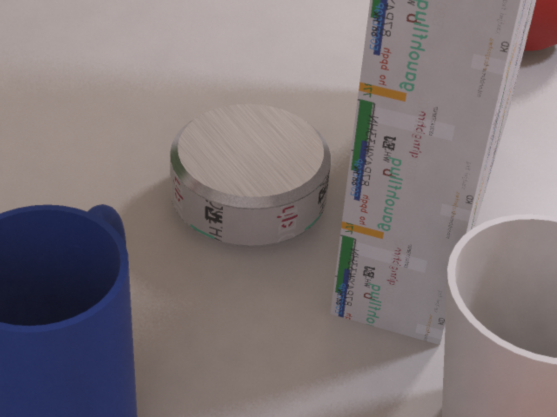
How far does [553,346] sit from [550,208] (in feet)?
0.45

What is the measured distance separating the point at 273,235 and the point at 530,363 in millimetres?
191

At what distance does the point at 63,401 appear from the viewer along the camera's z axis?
1.332 feet

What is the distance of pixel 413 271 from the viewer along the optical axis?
50.2 centimetres

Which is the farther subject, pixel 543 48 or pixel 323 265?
pixel 543 48

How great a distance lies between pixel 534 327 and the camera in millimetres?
489

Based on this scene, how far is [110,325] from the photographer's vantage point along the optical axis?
0.40 m

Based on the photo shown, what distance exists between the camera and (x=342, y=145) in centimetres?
63.7

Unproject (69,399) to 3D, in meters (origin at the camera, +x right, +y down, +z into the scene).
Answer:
(-0.078, 0.071, 0.406)

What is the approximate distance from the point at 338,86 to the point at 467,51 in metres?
0.27

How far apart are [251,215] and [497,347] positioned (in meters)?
0.18

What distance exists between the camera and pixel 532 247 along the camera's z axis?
1.529 feet

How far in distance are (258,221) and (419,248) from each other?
97 millimetres

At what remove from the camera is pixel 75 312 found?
1.516 ft

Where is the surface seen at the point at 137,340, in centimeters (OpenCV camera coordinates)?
(-6.7, 6.3, 52.1)

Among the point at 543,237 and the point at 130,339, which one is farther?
the point at 543,237

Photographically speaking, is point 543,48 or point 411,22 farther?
point 543,48

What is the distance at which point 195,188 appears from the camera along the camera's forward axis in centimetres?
55.4

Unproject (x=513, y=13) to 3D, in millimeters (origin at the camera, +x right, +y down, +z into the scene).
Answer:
(86, -72, 402)

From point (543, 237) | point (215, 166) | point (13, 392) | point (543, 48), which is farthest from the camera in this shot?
point (543, 48)

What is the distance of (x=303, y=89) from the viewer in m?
0.68

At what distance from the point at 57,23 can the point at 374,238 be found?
1.048 ft

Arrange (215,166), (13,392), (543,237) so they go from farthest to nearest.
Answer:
1. (215,166)
2. (543,237)
3. (13,392)
